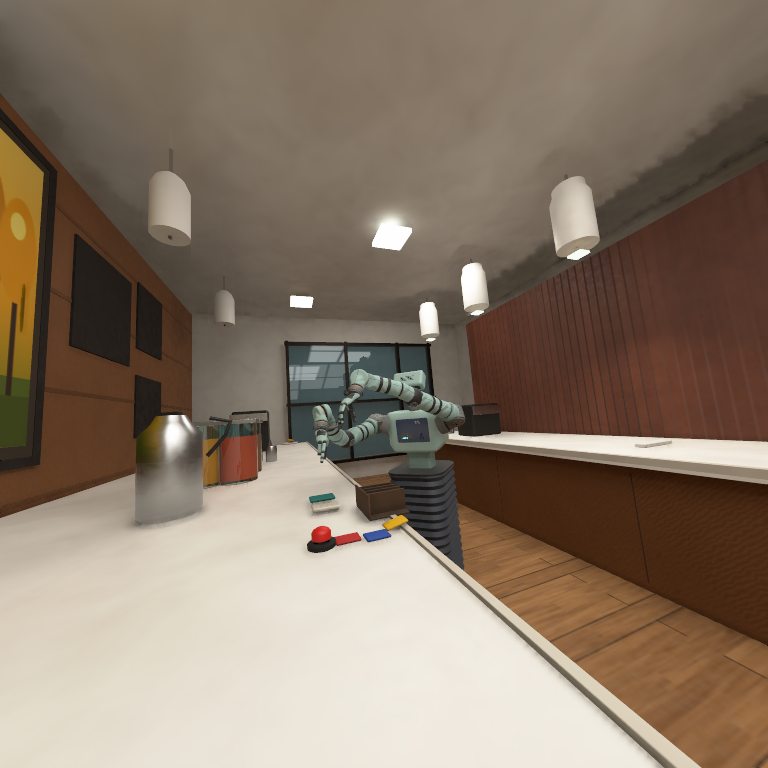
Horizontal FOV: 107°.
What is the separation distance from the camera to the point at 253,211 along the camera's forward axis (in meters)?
2.923

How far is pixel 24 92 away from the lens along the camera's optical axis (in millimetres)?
1786

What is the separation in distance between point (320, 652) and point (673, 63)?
140.87 inches

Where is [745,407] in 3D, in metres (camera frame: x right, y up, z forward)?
(2.649, -0.172, 2.070)

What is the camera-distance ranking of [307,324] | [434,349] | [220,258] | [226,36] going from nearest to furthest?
[226,36]
[220,258]
[307,324]
[434,349]

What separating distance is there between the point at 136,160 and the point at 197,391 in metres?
3.796

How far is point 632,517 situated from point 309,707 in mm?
2416

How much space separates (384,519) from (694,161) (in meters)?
4.332

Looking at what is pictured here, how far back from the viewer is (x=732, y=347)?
212.0 centimetres

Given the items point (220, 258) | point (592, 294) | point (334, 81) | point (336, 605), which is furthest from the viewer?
point (220, 258)

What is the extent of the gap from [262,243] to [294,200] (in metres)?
0.871

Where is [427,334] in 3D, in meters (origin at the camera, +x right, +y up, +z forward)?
(0.758, 0.862, 4.920)

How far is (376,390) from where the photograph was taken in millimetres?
1239

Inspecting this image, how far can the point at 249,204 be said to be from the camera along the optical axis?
9.274 ft

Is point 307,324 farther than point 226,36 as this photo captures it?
Yes

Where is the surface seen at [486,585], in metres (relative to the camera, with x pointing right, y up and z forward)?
(0.730, -1.436, 2.013)

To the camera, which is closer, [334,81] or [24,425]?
[24,425]

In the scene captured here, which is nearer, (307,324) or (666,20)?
(666,20)

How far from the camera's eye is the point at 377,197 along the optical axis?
112.67 inches

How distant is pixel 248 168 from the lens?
2.431 metres

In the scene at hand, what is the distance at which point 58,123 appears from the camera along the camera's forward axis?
1.975 meters

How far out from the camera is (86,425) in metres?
1.943

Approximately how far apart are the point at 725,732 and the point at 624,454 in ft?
4.094
